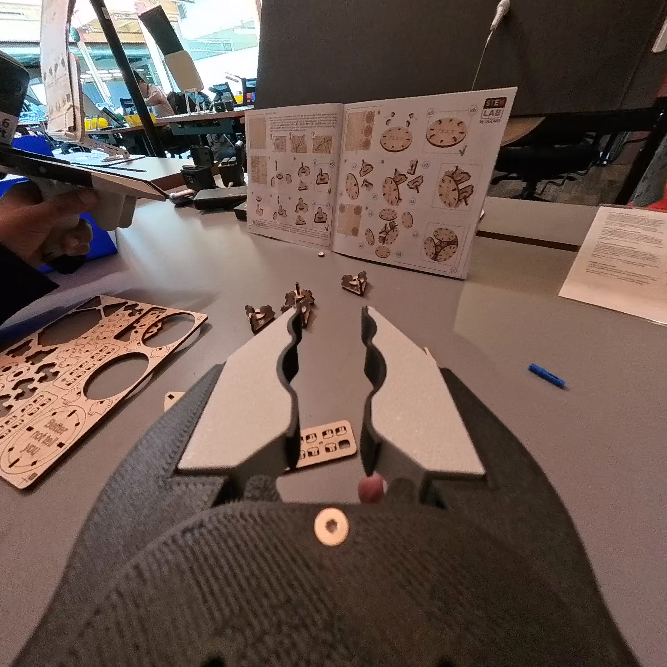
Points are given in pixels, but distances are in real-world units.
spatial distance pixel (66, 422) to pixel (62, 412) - 0.5 in
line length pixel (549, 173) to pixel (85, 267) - 85.9 in
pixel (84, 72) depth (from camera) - 161.1 in
